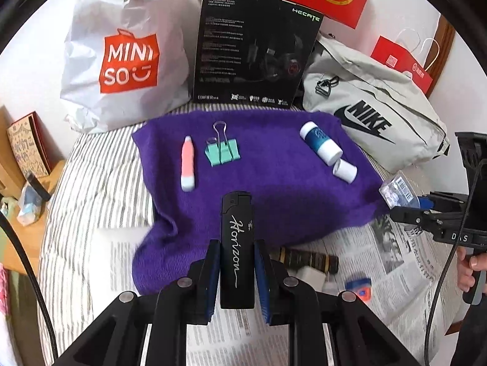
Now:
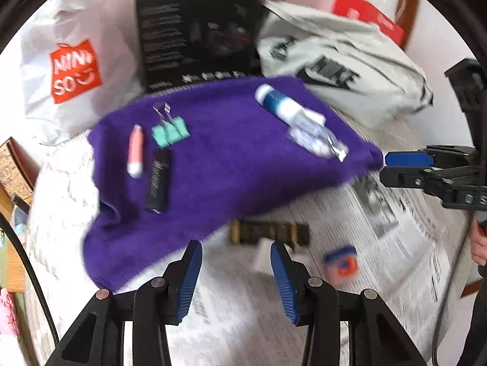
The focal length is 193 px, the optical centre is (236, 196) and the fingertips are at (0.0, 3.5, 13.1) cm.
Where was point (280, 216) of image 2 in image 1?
[315, 247]
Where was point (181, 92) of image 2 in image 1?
[233, 112]
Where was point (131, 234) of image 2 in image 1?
[186, 249]
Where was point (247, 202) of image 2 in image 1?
[288, 230]
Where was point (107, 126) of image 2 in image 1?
[156, 130]
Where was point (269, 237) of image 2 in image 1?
[309, 265]
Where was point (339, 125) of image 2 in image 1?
[366, 168]
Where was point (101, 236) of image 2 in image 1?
[158, 248]
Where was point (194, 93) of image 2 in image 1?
[245, 116]
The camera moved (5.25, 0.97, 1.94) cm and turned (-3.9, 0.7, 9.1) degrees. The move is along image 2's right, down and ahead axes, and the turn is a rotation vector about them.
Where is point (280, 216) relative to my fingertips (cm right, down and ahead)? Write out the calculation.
Match in image 1: (315, 247)
Lens distortion: too large to triangulate
Estimated depth ~ 19.4 cm
Right of the camera = (x - centre x) * depth / focal length = (280 - 236) * 19.4 / 193 = 4.4 cm
Down from the camera = (y - centre y) * depth / focal length = (216 - 196) * 19.4 / 193 = 2.0 cm
Offset = (right, down, depth) - fingertips = (4.4, 2.0, 19.4) - (0.0, 3.5, 13.1) = (4.4, -1.5, 6.3) cm
Between the fingers? no
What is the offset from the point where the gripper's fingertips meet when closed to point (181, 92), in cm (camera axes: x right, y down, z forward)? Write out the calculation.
Match in image 1: (233, 112)
Lens distortion: too large to triangulate
Estimated depth ~ 24.7 cm
Right of the camera ~ -8.1 cm
Down from the camera ~ -15.3 cm
Offset = (right, down, depth) - fingertips = (-8.1, -15.3, 24.7) - (0.0, 3.5, 13.1) = (-8.1, -18.8, 11.6) cm
Between the fingers? no
